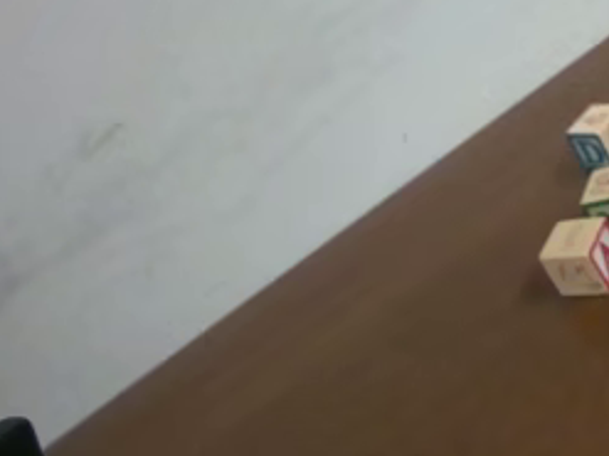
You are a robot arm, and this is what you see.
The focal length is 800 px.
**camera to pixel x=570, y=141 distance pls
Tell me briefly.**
Approximately 0.497 m.

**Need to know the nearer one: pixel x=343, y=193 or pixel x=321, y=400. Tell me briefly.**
Pixel x=321, y=400 is closer.

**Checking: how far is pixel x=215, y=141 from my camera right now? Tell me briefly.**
Roughly 0.621 m from the viewpoint.

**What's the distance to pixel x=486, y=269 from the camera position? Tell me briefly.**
Pixel x=486, y=269 sits about 0.490 m away.

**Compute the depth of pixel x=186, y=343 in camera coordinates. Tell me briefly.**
0.672 m from the camera.

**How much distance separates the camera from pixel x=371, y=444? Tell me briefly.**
I'd say 0.434 m.

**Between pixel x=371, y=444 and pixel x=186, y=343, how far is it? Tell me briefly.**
The distance is about 0.271 m.

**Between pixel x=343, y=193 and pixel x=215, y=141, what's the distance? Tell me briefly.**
It comes to 0.110 m.

